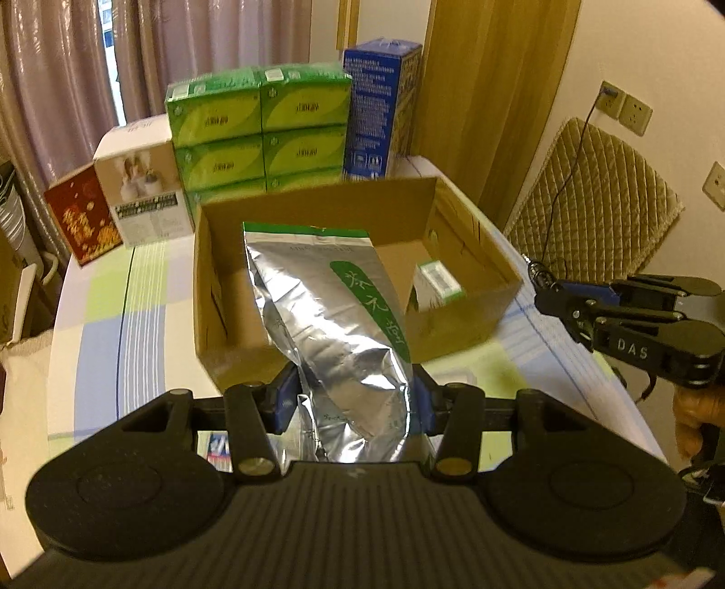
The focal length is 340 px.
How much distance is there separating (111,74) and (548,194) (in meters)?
1.576

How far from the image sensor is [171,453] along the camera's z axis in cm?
5.7

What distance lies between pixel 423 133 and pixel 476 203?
1.199 feet

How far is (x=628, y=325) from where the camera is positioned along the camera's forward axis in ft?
0.453

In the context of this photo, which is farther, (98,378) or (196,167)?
(196,167)

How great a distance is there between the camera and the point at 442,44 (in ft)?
1.817

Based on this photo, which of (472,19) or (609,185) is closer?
(472,19)

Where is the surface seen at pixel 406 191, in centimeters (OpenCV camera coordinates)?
(7.1, -13.5, 45.8)

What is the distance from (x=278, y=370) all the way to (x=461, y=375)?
0.754 ft

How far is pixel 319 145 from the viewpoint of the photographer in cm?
49.6

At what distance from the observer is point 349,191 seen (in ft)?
1.415

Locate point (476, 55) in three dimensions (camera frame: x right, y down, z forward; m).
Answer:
(0.273, -0.523, 0.594)

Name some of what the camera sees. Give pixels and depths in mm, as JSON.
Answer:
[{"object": "silver foil pouch", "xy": [331, 313], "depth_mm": 139}]

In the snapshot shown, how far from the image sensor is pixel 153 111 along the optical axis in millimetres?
1022

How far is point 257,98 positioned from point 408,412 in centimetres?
43.7

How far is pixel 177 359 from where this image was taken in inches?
14.88

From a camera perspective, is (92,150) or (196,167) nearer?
(196,167)

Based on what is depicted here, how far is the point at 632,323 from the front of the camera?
0.448ft
